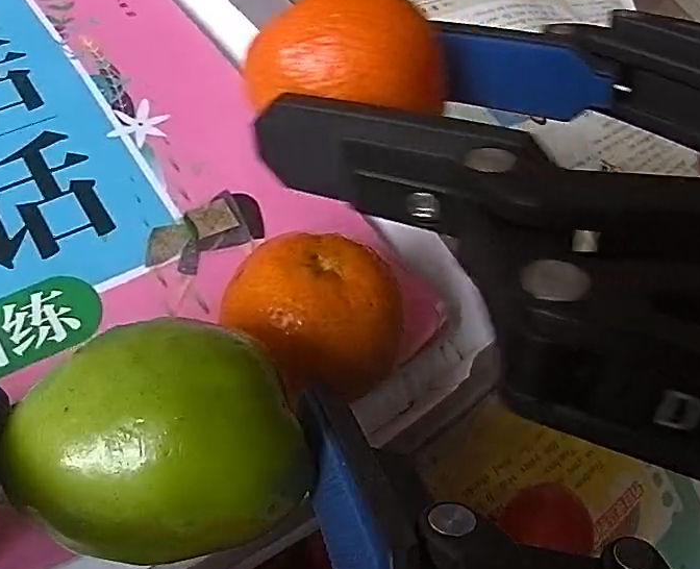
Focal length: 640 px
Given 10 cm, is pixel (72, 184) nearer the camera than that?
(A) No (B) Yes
A
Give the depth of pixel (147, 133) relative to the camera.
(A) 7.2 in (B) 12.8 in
A
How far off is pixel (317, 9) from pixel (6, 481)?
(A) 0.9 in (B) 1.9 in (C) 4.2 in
C
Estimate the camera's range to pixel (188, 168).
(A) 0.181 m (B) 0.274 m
A
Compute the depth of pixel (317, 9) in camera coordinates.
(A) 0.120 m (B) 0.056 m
A
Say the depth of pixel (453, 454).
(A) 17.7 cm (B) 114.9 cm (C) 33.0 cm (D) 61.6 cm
A
